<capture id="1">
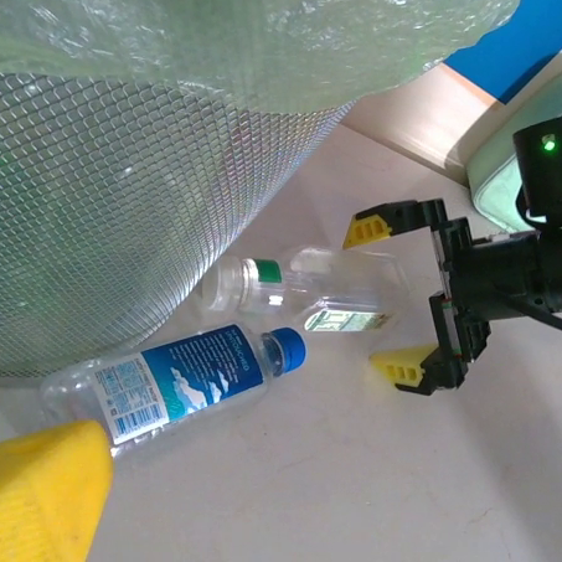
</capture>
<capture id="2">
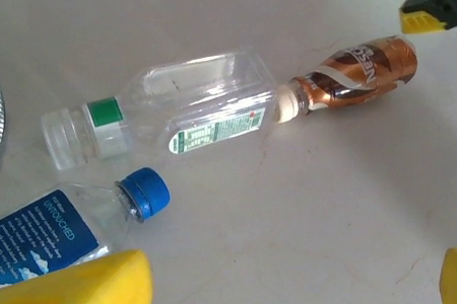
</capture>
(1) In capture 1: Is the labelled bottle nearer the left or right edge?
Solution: Left.
